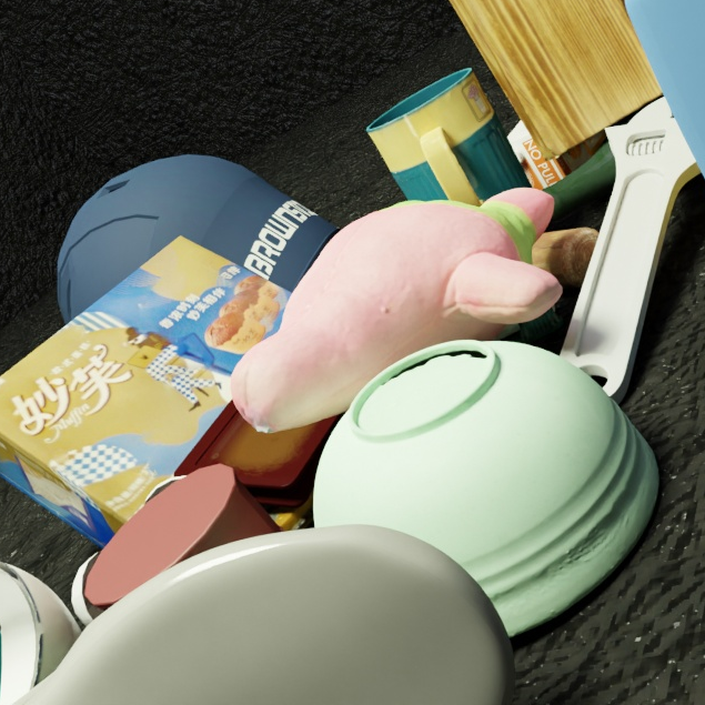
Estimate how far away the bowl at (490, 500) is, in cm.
42.8
